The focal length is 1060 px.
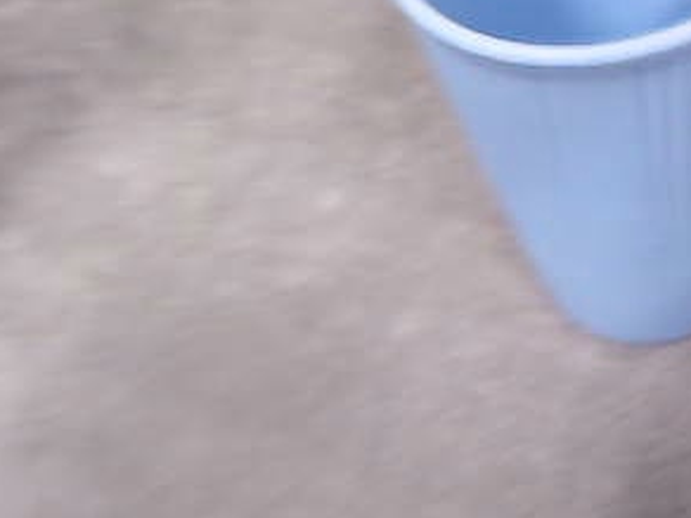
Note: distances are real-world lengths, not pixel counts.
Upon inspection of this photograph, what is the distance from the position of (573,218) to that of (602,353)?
5.7 cm

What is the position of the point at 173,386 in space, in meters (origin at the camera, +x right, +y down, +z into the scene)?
(-0.046, 0.035, 0.294)

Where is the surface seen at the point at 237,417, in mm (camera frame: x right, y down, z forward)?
(-28, 41, 280)

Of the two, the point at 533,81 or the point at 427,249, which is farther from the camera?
the point at 427,249

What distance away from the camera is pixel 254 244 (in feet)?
1.037

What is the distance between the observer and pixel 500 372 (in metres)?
0.262

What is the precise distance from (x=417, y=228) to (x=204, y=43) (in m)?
0.123

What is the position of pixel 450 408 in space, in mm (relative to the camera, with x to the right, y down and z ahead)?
(26, 37, 261)

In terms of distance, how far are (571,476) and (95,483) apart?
12.5 cm

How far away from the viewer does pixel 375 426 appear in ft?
0.868

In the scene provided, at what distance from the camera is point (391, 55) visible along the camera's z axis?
0.347 m

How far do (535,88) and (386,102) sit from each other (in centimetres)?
15.9

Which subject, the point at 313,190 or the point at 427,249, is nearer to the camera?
the point at 427,249

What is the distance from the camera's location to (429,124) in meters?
0.323

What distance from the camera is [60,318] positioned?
323mm

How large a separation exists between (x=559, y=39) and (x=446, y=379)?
8.6 centimetres

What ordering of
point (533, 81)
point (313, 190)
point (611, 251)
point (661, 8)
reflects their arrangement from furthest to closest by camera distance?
point (313, 190)
point (661, 8)
point (611, 251)
point (533, 81)

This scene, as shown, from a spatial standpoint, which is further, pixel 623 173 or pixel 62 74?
pixel 62 74

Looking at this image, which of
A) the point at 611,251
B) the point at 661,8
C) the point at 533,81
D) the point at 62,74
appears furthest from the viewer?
the point at 62,74

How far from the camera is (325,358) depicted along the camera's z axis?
0.928ft

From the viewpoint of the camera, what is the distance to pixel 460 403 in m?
0.261

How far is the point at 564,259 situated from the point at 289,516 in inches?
3.60

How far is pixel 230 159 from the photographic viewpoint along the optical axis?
34.1 centimetres
